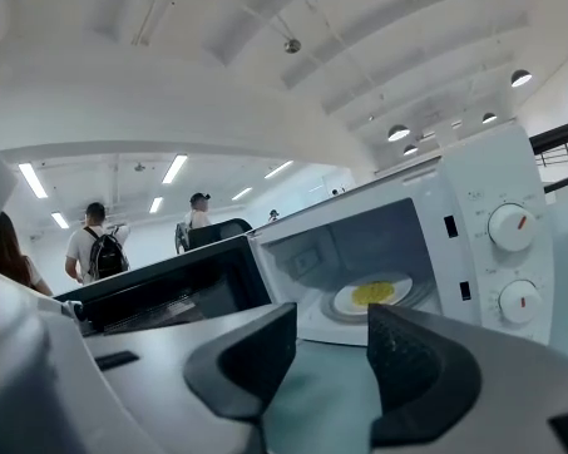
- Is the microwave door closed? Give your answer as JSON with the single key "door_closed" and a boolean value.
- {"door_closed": false}
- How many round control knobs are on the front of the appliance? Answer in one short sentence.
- There are two round control knobs.
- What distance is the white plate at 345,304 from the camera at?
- 0.355 m
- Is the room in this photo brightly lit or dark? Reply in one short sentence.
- The room is brightly lit.
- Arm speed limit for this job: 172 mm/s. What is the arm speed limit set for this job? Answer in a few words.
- 172 mm/s
